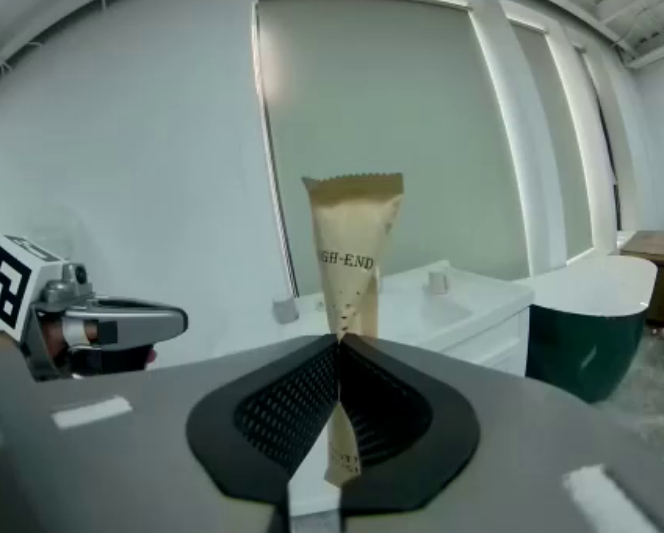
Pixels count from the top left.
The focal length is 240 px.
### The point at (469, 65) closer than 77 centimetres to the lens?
no

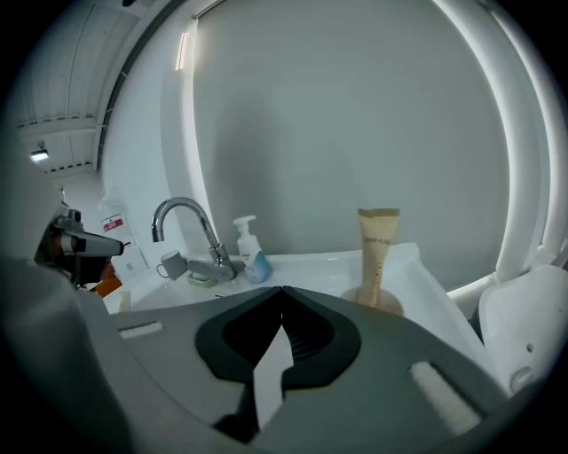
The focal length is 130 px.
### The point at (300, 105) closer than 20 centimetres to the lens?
no

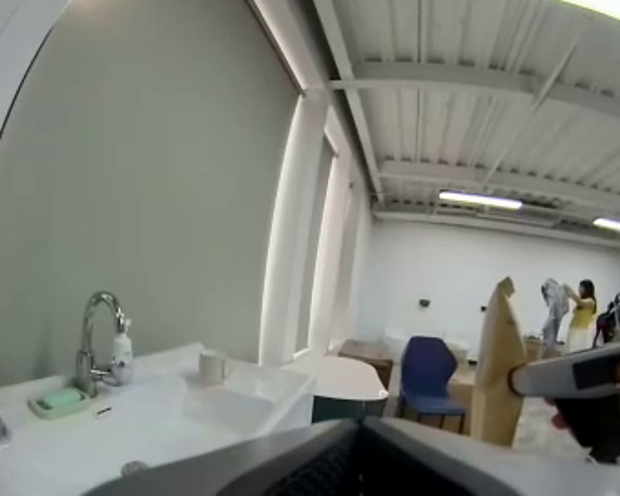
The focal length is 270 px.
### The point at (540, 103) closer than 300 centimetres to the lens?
yes

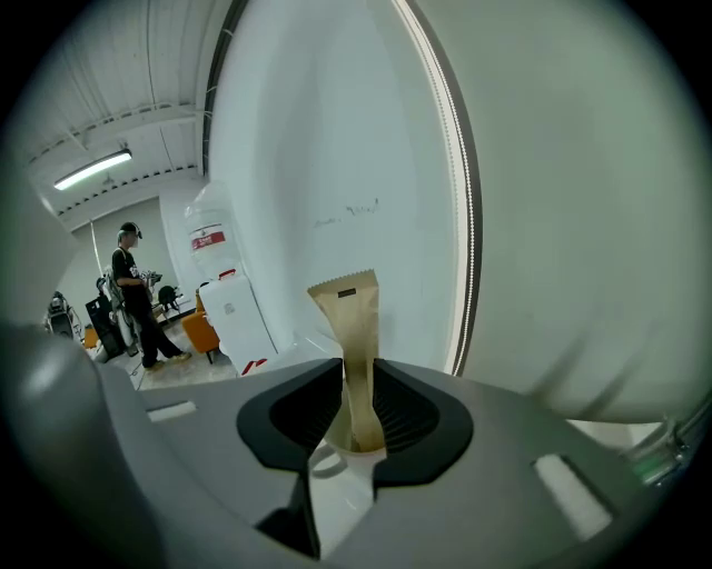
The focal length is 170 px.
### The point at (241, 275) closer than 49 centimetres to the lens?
no

